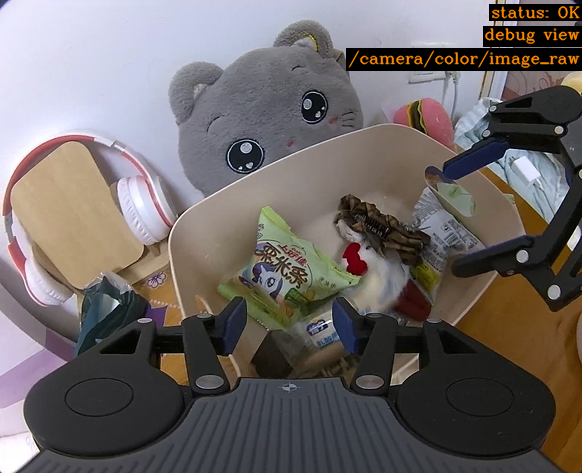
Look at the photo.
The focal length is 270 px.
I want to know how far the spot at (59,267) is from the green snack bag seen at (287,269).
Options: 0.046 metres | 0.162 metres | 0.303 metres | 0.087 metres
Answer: 0.303 metres
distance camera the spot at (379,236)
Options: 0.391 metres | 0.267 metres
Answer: 0.267 metres
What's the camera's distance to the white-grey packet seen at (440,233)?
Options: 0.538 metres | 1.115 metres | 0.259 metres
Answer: 0.259 metres
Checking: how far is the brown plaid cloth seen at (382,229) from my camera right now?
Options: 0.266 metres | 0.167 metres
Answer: 0.266 metres
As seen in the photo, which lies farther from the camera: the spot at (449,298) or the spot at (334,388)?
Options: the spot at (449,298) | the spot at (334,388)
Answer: the spot at (449,298)
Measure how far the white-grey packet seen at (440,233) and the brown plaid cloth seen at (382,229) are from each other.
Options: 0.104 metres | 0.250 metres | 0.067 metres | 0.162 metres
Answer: 0.067 metres
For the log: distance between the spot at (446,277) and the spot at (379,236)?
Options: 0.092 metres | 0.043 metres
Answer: 0.092 metres
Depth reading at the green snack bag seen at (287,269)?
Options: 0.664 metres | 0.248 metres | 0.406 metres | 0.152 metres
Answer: 0.248 metres
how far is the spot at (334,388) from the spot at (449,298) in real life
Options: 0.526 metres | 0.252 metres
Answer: 0.252 metres
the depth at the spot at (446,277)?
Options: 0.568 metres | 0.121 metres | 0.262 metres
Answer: 0.262 metres
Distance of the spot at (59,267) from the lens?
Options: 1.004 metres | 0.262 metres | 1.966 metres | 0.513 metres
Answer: 0.262 metres
